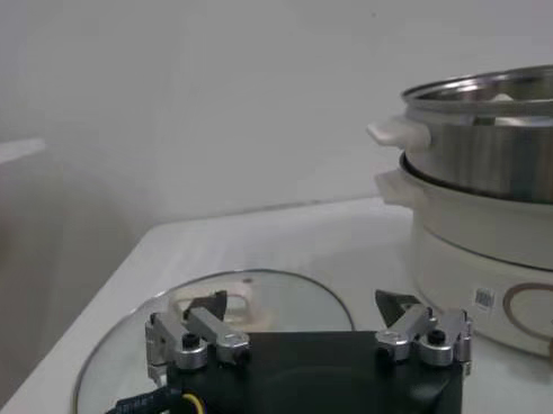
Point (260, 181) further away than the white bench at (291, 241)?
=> yes
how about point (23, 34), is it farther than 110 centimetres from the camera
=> no
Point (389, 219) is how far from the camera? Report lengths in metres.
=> Along the camera's viewing axis, point (389, 219) is 0.622 metres out.
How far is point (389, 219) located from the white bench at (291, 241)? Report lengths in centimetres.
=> Straight-line distance, point (389, 219) to the white bench at (291, 241): 17.0 centimetres.
